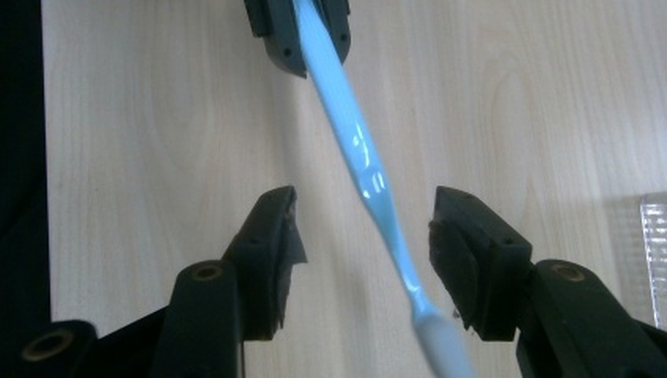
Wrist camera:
Input: Of the two, the surface at (63, 111) and the toothbrush at (365, 166), which is closest to the camera?
Output: The toothbrush at (365, 166)
Input: Does the surface at (420, 243) fall at a range of less than 270 millimetres from the camera? Reply YES or NO.
Output: YES
Input: Along the viewing direction, how far away is the surface at (379, 355) in millimetres?
Output: Approximately 183 millimetres
Input: Distance, the toothbrush at (365, 166) to the surface at (420, 243) in millimetres?
Output: Approximately 84 millimetres
Input: How far into the scene is the surface at (450, 230), counting from the camera in millimetres?
Output: Approximately 89 millimetres
Input: Camera distance of the surface at (22, 125) in millimetres?
Output: Approximately 189 millimetres
Input: From where this photo was taken, how far away is the surface at (169, 147) in millimetres?
Output: Approximately 173 millimetres
Input: Could you work out the distance between the surface at (450, 230) and the surface at (169, 147) in millimetres?
Output: Approximately 145 millimetres
